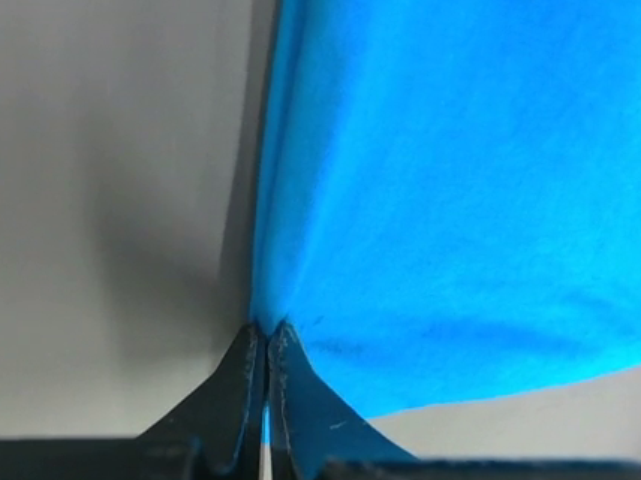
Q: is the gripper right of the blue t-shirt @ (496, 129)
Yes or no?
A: No
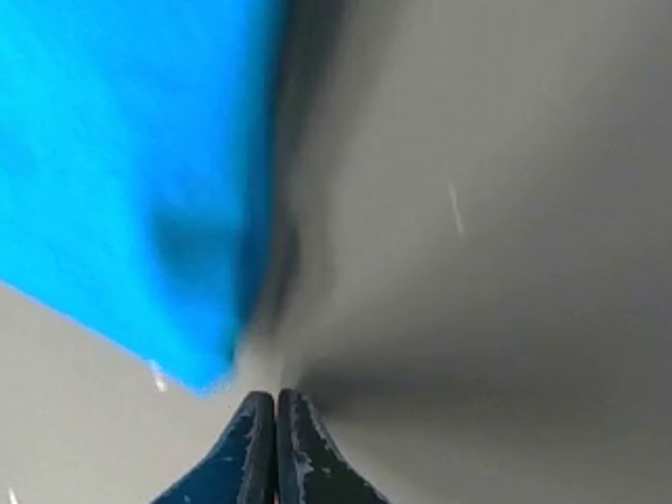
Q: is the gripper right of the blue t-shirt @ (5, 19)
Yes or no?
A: Yes
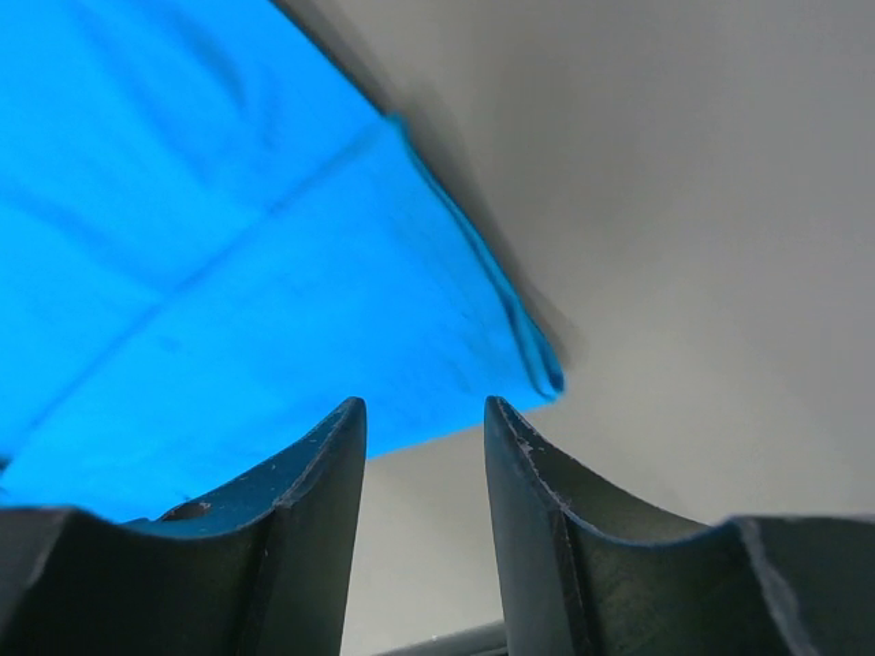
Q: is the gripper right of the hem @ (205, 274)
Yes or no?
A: Yes
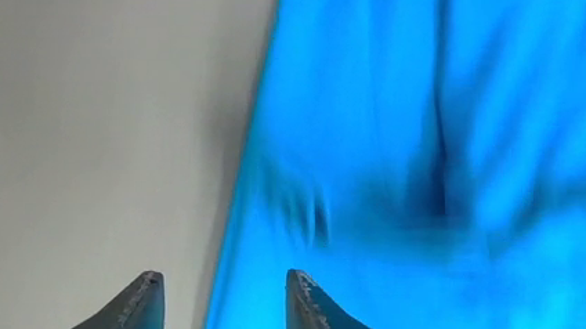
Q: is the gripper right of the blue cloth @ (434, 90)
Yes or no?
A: No
